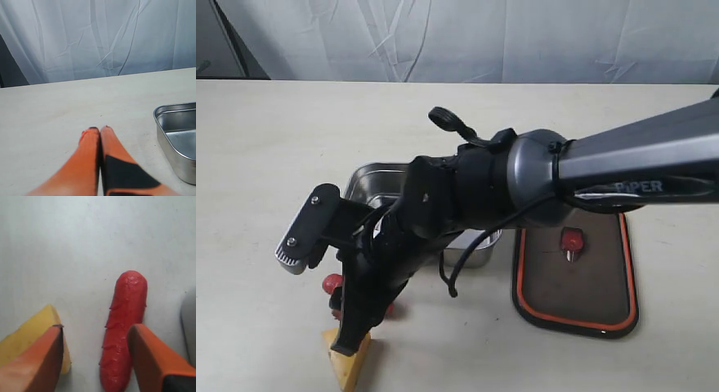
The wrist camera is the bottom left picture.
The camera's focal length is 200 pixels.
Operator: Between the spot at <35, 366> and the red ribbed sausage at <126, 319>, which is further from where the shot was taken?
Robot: red ribbed sausage at <126, 319>
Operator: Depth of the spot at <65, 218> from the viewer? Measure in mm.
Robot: 202
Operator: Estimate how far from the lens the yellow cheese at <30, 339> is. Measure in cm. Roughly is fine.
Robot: 15
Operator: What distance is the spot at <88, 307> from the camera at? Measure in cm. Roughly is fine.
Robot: 19
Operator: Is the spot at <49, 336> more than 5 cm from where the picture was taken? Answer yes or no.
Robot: yes
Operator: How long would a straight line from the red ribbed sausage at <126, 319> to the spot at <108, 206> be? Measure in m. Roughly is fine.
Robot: 0.12
